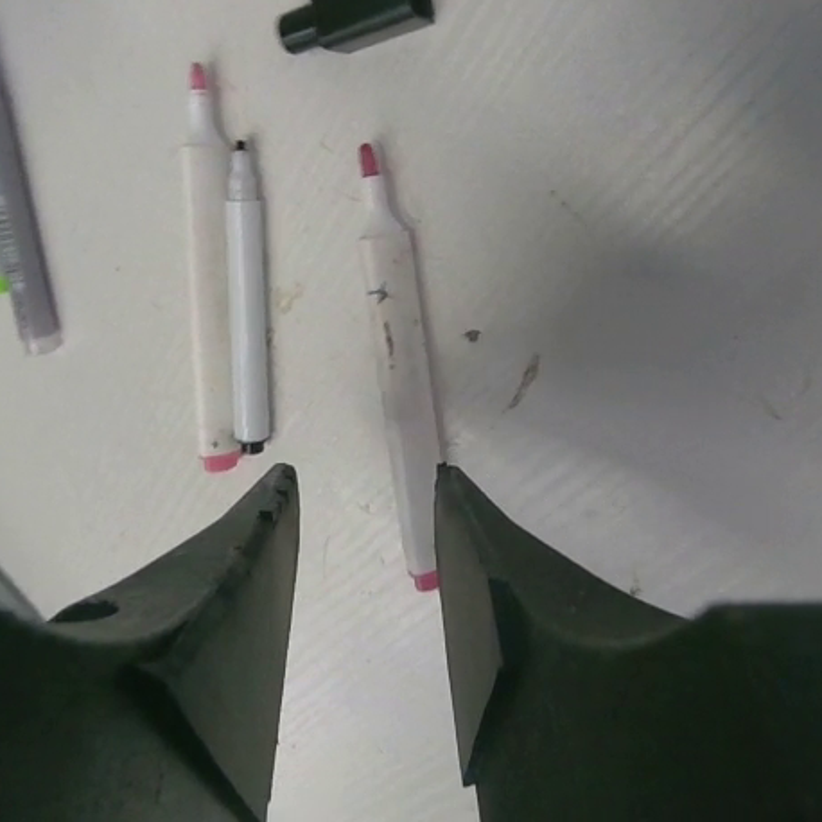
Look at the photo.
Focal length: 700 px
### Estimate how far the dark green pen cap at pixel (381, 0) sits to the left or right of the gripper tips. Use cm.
Right by 0.3cm

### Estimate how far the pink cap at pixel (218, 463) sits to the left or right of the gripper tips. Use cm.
Left by 4.5cm

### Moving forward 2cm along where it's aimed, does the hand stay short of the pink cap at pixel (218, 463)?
Yes

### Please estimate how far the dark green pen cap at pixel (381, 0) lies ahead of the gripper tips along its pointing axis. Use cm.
About 7.0cm

